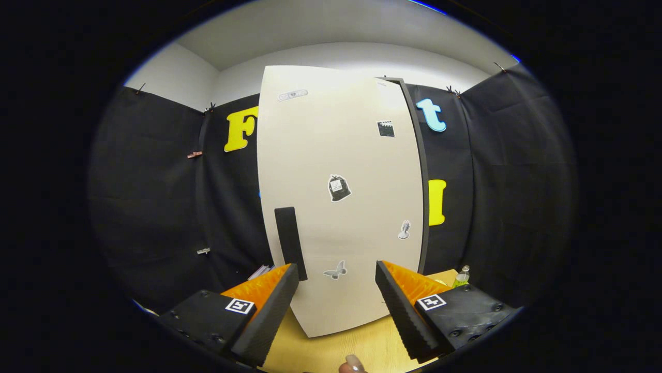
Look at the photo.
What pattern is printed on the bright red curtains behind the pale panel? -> The curtains behind the panel are black rather than bright red, and they show no printed pattern.
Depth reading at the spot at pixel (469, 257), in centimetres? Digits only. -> 80.9
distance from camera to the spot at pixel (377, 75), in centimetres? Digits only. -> 86.5
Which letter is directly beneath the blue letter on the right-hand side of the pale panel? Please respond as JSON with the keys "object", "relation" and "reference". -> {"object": "yellow letter l", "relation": "below", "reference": "blue letter t"}
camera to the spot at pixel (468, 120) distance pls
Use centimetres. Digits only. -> 79.2
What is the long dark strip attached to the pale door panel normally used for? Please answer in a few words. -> Pulling the door open or closed
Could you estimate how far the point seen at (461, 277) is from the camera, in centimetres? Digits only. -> 43.0
